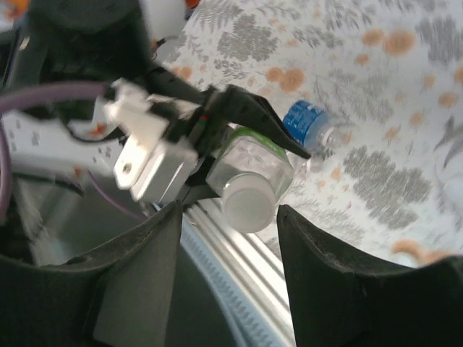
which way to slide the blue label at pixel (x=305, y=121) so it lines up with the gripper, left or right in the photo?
left
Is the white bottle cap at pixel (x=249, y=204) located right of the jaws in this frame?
yes
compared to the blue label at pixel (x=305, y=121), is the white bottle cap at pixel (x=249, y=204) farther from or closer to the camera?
closer
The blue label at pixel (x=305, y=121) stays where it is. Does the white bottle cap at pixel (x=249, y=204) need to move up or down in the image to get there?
up
